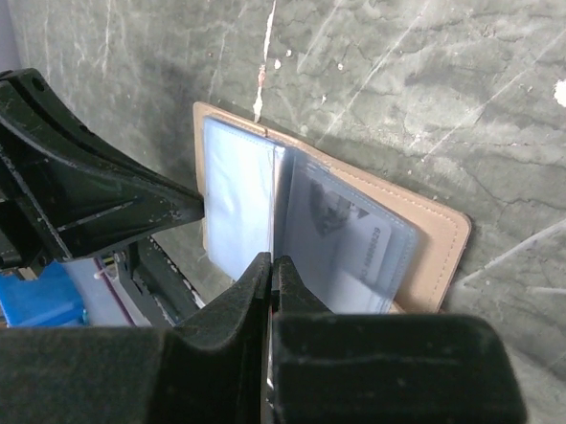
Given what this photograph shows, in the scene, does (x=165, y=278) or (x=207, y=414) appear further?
(x=165, y=278)

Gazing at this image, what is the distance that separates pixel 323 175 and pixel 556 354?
10.0 cm

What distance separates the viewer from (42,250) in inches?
8.40

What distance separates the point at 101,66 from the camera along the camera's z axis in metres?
0.32

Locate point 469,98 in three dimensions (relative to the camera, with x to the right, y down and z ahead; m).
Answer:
(0.057, -0.035, 0.113)

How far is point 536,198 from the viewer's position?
0.352 feet

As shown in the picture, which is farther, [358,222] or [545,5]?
[358,222]

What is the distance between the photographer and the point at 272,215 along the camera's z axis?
0.18m

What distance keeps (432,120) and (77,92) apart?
381 mm

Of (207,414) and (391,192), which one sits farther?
(391,192)

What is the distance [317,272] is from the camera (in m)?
0.17

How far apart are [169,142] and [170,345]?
0.25 metres

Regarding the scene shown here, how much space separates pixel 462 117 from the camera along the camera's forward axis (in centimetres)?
11.6

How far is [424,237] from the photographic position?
0.426ft

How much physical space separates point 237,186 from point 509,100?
0.418ft

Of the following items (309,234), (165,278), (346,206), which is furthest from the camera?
(165,278)

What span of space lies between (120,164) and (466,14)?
18.6 centimetres

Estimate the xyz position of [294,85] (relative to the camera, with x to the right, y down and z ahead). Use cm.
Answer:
(0.5, -5.5, 16.5)

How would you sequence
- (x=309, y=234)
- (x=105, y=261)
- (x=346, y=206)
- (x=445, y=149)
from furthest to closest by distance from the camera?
(x=105, y=261) > (x=309, y=234) > (x=346, y=206) > (x=445, y=149)

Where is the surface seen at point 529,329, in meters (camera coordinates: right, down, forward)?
(0.080, 0.038, 0.119)

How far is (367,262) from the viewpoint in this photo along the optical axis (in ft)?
0.47

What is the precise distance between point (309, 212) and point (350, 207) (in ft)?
0.08

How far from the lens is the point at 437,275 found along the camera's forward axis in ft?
0.43
